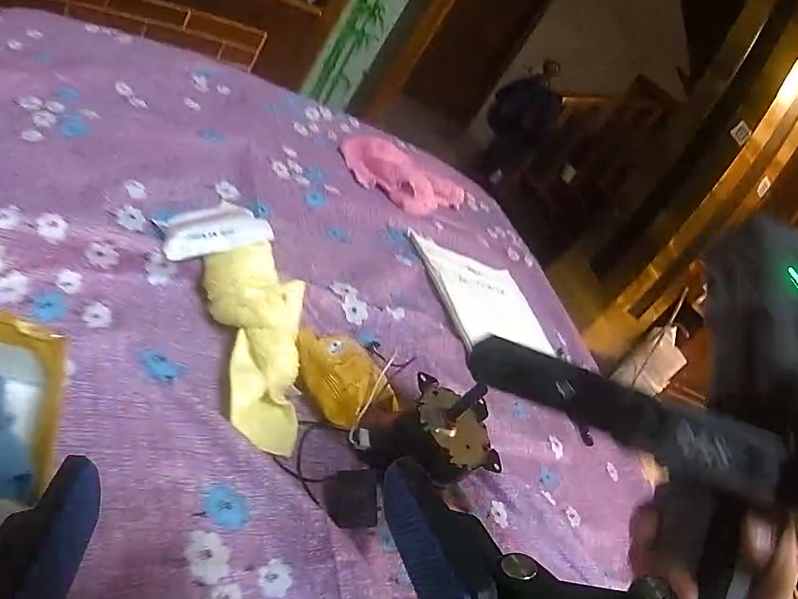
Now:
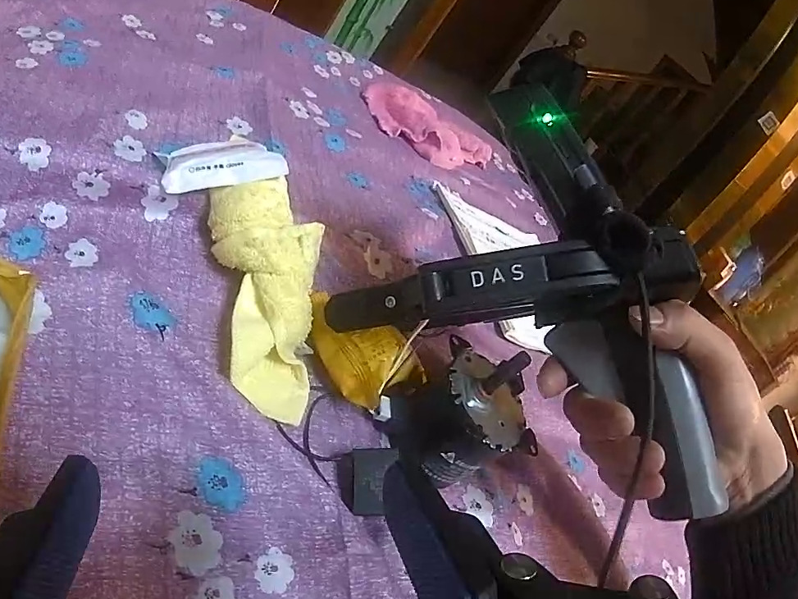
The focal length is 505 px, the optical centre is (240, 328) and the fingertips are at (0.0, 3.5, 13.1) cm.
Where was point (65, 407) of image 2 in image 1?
[92, 447]
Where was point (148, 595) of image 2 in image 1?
out of view
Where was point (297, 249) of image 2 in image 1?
[282, 305]
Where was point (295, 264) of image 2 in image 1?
[282, 319]
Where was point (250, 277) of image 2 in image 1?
[244, 332]
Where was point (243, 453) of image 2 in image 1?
[244, 481]
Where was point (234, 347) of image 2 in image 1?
[233, 392]
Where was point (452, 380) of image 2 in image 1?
[420, 411]
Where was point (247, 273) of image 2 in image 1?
[241, 329]
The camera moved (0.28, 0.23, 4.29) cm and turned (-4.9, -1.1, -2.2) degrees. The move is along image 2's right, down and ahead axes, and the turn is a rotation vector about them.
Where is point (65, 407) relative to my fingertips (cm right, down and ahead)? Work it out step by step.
In image 1: (92, 447)
Lens distortion: small
Without the rotation = (92, 447) rotated by (4.9, 1.1, 2.2) degrees = (101, 396)
Disparity in x = 101 - 65 = 36 px
Pixels from centre = 101 - 240 = -139 px
Depth = (focal length · move right - pixels from centre · move ahead) / disparity = (505 · 0.28 - (-139) · 4.29) / 36 = (141.4 - (-596.31)) / 36 = 737.71 / 36 = 20.5 cm
Right of the camera ≈ -7.5 cm
Down from the camera ≈ 3.4 cm
Offset = (right, down, depth) - fingertips = (-7.5, 3.4, 20.5) - (0.0, 3.5, 13.1) = (-7.5, -0.1, 7.4) cm
Is that point where the fingertips would close? no
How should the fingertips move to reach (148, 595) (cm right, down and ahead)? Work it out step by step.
In image 1: out of view, so can't triangulate
Depth by eye ≈ 16.8 cm
Right of the camera ≈ -3.5 cm
Down from the camera ≈ 10.0 cm
Offset = (right, down, depth) - fingertips = (-3.5, 10.0, 16.8) - (0.0, 3.5, 13.1) = (-3.5, 6.5, 3.7) cm
Is that point where the fingertips would close? no
